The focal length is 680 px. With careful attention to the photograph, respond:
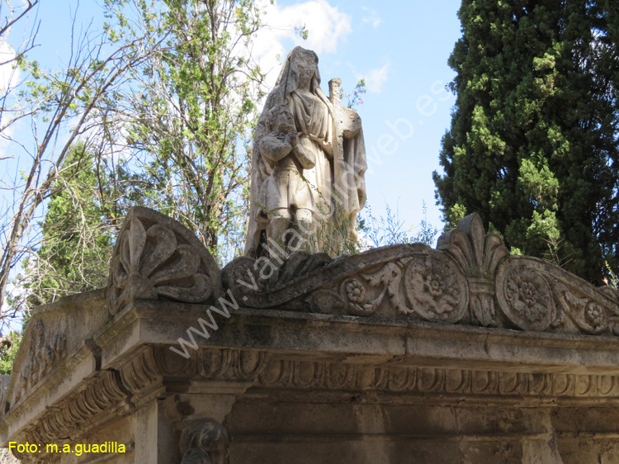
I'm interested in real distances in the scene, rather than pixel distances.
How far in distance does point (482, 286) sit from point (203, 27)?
11443 mm

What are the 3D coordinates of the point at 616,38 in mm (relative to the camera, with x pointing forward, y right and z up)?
(11602, 5264, 3314)

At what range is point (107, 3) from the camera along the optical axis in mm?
13750

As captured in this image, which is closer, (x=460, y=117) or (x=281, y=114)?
(x=281, y=114)

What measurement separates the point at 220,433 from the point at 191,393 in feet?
0.69

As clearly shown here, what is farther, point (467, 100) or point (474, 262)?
point (467, 100)

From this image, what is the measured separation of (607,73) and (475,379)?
10.1 metres

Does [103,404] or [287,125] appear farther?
[287,125]

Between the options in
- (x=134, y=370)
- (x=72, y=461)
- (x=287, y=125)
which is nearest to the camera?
(x=134, y=370)

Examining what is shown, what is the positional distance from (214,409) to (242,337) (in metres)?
0.39

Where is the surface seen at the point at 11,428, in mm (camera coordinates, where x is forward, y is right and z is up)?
(4805, -2110, -1390)

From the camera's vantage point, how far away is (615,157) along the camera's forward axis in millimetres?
11867

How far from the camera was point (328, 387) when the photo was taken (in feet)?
10.7

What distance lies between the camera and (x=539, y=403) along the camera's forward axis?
388cm

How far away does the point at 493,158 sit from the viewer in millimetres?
12734

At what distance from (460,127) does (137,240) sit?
11604 millimetres

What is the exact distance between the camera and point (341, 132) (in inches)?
240

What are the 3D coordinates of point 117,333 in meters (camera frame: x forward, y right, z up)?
(2.86, -0.81, -0.43)

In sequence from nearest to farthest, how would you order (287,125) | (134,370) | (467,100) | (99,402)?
(134,370)
(99,402)
(287,125)
(467,100)

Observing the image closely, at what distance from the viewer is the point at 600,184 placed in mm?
11789

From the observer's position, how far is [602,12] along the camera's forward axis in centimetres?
1220

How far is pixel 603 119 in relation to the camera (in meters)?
11.8

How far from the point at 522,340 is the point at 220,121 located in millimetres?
11197
